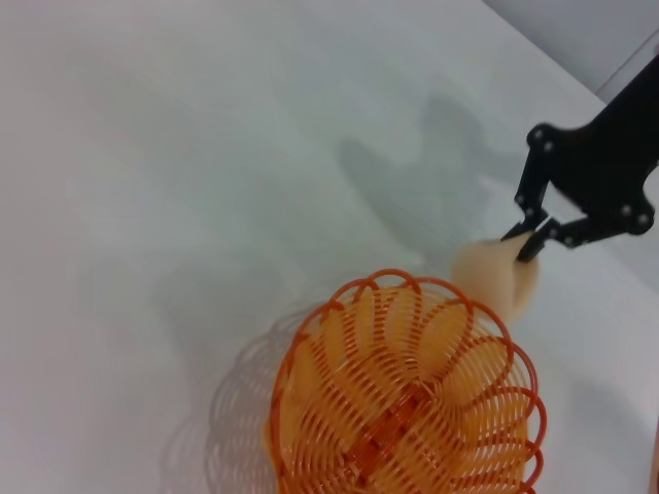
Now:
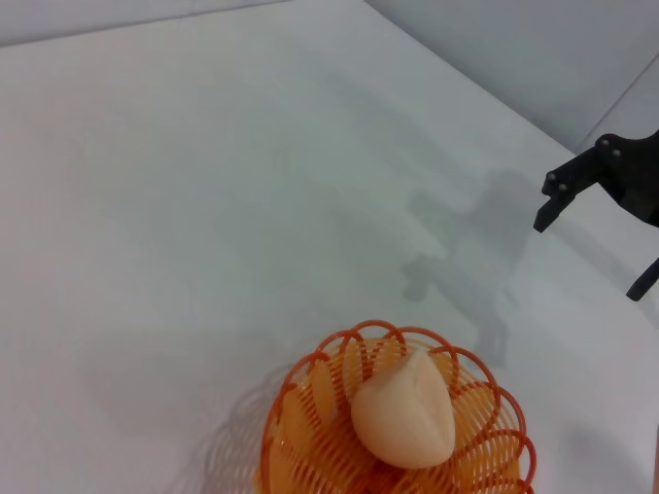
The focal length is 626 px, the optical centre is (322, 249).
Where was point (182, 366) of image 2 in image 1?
[187, 311]
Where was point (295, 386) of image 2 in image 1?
[307, 336]
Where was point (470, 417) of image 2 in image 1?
[479, 370]
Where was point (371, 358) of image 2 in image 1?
[384, 307]
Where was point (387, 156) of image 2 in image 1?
[402, 91]
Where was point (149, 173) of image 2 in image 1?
[153, 101]
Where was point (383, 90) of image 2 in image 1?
[400, 17]
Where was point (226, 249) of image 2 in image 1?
[232, 187]
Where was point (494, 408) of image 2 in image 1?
[506, 364]
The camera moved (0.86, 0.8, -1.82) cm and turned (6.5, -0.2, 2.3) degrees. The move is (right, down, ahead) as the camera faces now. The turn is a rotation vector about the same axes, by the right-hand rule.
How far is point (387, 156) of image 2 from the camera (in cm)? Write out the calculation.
Match in image 1: (402, 91)
Lens distortion: small
Corrected for the turn = (402, 91) rotated by (-6.5, 0.2, -2.3) degrees = (398, 162)
Disparity in x = 398 - 387 = 11 px
Pixels from centre = 398 - 322 = 76 px
Depth = (focal length × move right - pixels from centre × move ahead) / disparity = (626 × 0.86 - 76 × (-1.82)) / 11 = (538.36 - (-138.32)) / 11 = 676.68 / 11 = 61.5 cm
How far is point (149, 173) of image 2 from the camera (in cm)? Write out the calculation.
Match in image 1: (153, 101)
Lens distortion: small
Corrected for the turn = (153, 101) rotated by (-6.5, 0.2, -2.3) degrees = (154, 181)
Disparity in y = 181 - 173 = 8 px, too small to triangulate
Depth by eye ≈ 43.8 cm
